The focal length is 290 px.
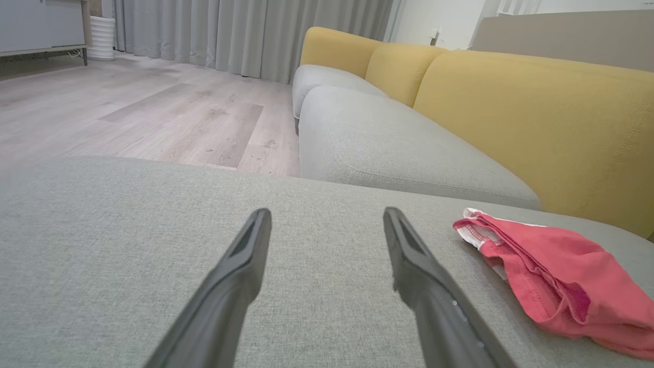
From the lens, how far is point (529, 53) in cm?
128.9

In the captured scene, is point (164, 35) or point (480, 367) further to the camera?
point (164, 35)

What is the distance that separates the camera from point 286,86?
3268 millimetres

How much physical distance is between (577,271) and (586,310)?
0.05 m

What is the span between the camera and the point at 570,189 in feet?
2.29

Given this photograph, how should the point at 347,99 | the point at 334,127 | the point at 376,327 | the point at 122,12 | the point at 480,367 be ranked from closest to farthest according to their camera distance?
the point at 480,367
the point at 376,327
the point at 334,127
the point at 347,99
the point at 122,12

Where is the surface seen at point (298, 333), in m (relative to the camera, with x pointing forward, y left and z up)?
(0.185, 0.019, -0.099)

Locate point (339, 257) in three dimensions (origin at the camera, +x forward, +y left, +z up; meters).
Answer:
(0.260, -0.011, -0.067)

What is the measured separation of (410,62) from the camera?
1761 mm

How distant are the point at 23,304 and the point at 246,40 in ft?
11.76

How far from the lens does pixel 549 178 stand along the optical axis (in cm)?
74.8

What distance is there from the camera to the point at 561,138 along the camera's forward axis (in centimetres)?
73.9

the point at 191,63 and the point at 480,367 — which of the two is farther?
the point at 191,63

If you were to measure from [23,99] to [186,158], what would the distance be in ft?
3.36

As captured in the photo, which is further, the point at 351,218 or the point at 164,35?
the point at 164,35

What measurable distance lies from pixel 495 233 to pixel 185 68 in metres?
3.41

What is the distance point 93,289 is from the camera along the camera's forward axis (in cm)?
18.4

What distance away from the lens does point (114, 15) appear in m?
2.97

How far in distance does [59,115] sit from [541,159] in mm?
1951

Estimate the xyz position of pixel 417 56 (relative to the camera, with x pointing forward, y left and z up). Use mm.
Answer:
(1713, -534, 752)

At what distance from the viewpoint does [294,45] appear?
11.067 ft

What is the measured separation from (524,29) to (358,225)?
5.095 feet

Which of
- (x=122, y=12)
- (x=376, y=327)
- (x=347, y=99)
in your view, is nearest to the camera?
(x=376, y=327)
